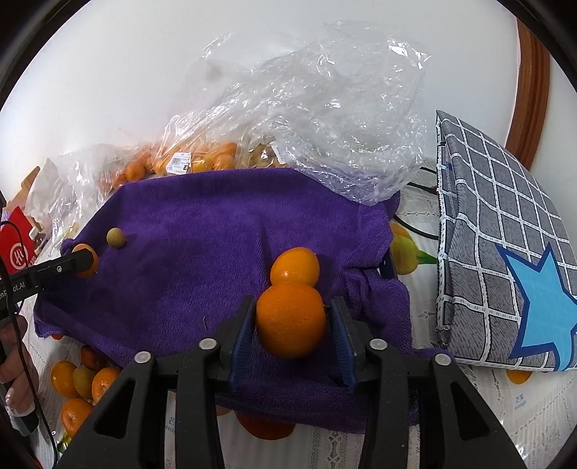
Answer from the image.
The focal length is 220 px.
Question: Does point (341, 294) fall at a range of less than 60 millimeters from the camera?
Answer: no

Question: Which one is less deep in the scene, point (168, 371) or point (406, 219)? Reply in plain English.
Answer: Depth-wise, of point (168, 371) and point (406, 219), the nearer is point (168, 371).

Question: How far away from the viewer does point (286, 176) sit? Reply in plain English.
Answer: Point (286, 176) lies at roughly 221 millimeters from the camera.

Question: For this image, is the camera closer to point (136, 386) or not, when compared with point (170, 192)?
Answer: yes

Question: Depth reading at point (131, 220)? Reply in plain English.
Answer: The camera is separated from point (131, 220) by 233 millimeters.

